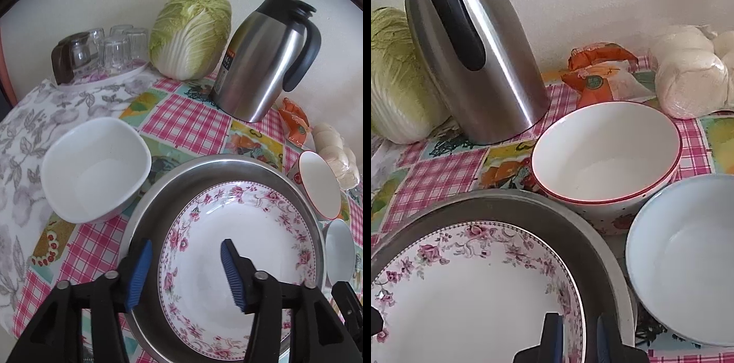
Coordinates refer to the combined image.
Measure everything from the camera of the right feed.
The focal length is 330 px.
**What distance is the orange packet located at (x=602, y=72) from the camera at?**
Estimated at 35.6 centimetres.

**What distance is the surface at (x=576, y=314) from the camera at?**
Estimated at 16.0 centimetres.

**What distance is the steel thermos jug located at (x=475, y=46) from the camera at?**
Estimated at 27.8 centimetres.

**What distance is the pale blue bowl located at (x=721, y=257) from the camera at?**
Estimated at 18.5 centimetres.

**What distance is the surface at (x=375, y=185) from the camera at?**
Estimated at 44.8 centimetres.

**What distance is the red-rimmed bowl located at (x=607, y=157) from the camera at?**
Estimated at 29.6 centimetres.

